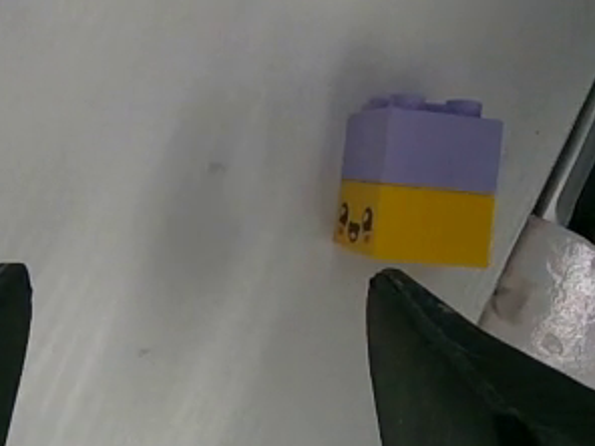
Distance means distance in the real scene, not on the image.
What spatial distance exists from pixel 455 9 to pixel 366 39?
0.029 m

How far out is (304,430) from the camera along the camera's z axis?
23.4 cm

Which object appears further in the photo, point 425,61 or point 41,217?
point 425,61

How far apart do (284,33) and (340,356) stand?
0.312 feet

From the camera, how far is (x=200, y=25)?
21.4 centimetres

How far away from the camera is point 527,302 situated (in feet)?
0.813

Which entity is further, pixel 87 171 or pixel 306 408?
pixel 306 408

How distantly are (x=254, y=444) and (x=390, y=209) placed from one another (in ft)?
0.269

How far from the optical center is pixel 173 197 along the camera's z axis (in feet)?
0.711

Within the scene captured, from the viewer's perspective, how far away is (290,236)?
227mm

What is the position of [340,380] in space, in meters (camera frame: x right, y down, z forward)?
(0.012, 0.046, 0.235)

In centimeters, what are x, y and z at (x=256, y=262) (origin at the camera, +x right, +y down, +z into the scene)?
(-1.2, 1.1, 22.5)

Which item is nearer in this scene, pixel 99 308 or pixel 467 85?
pixel 99 308

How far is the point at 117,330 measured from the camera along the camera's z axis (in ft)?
0.709

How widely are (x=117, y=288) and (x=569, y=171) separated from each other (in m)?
0.141

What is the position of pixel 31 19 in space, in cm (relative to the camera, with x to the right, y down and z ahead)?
(-7.1, -5.4, 20.2)

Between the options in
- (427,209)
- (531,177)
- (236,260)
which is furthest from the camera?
(531,177)

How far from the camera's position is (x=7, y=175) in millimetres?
204

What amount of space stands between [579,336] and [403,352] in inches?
5.94

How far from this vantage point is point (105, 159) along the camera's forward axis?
21.1 centimetres

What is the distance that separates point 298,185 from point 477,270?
0.203 ft

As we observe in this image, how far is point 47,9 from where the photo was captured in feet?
0.665

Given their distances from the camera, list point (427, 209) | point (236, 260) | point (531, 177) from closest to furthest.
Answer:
point (427, 209), point (236, 260), point (531, 177)
